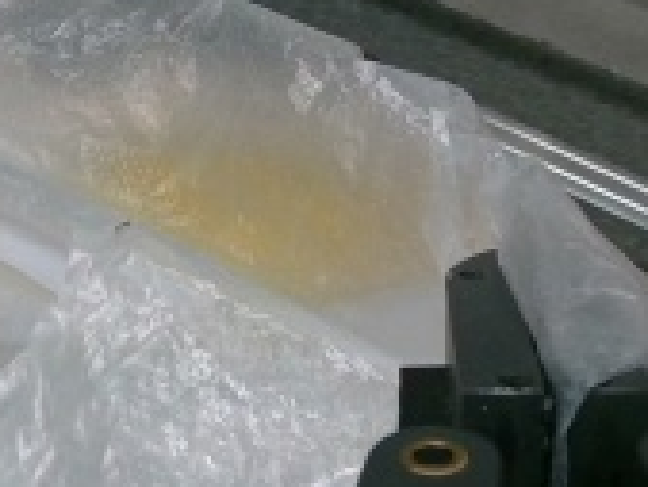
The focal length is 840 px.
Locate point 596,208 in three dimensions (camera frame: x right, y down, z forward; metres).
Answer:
(0.426, -0.054, 1.259)

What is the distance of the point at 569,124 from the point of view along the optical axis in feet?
4.49

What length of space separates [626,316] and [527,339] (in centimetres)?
1.1

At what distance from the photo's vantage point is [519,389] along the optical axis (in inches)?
3.10

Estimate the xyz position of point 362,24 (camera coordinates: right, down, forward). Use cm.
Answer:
(7.6, -40.4, 155.6)

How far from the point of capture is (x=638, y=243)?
1225mm

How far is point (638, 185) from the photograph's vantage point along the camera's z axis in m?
1.26

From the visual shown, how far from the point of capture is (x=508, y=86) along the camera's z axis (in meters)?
1.43

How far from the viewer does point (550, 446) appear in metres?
0.08

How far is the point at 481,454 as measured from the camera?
0.230 feet

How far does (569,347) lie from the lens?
87mm

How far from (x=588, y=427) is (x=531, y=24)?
155.5cm

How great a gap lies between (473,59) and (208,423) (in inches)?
51.23

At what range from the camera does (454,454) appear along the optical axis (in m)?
0.07

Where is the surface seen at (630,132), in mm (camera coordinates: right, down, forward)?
(516, -187, 1350)
